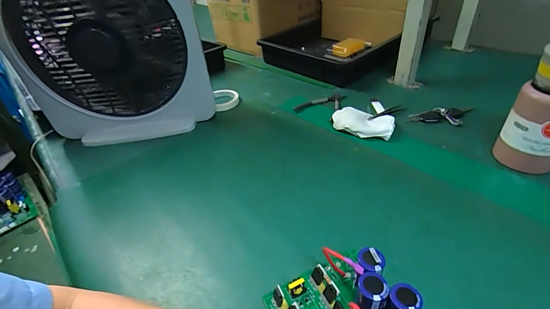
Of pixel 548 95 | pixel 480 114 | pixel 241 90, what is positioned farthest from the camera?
pixel 241 90

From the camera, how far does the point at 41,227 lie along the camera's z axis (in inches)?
24.61

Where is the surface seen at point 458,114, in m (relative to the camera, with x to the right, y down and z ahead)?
(0.406, -0.089, 0.629)

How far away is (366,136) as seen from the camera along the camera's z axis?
0.585 m

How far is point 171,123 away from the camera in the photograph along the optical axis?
64.3 centimetres

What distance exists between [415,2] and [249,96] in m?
0.459

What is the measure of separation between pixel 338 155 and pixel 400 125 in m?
0.175

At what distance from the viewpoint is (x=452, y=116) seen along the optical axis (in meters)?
0.616

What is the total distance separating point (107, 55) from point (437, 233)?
2.058ft

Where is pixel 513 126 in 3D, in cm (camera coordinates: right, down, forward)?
(38.9, -4.6, 46.4)

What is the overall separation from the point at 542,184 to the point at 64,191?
0.835 meters

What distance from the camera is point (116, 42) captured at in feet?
1.705

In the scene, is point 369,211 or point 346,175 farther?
point 346,175

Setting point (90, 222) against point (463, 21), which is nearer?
point (90, 222)

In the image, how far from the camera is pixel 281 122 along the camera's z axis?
67.1 cm

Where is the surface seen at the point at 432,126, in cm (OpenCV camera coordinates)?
(33.9, -6.0, 61.1)

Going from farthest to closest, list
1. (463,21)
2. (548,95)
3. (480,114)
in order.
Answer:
(463,21) → (480,114) → (548,95)

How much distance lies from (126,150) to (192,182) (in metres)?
0.204

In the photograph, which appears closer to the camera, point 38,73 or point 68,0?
point 68,0

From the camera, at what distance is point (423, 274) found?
35.6 cm

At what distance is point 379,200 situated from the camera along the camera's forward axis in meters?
0.458

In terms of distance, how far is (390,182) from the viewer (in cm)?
48.0

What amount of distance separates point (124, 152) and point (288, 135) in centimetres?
36.0
